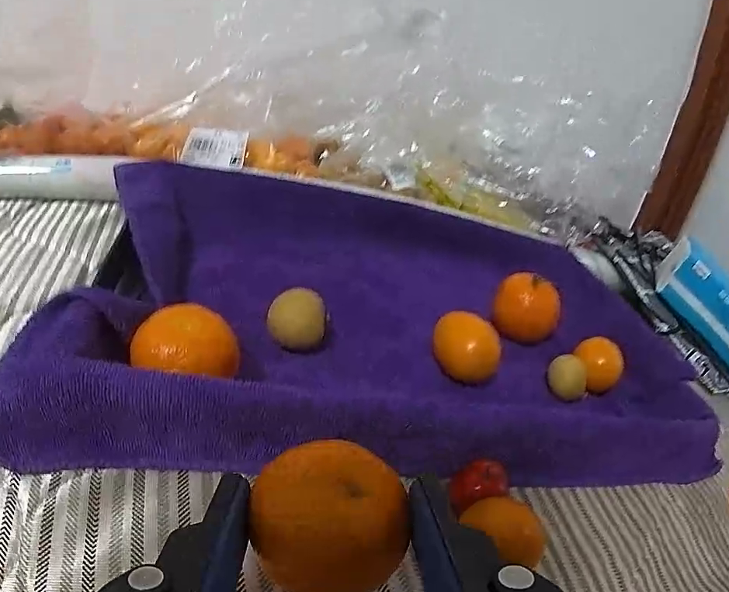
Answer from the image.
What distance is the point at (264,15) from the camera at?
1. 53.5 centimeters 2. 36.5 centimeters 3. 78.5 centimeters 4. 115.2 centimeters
2.
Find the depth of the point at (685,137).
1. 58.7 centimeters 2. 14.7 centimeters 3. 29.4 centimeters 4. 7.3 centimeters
1.
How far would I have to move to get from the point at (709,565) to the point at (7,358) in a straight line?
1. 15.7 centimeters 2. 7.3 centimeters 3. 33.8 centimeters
3.
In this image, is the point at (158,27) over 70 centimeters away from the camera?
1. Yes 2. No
2.
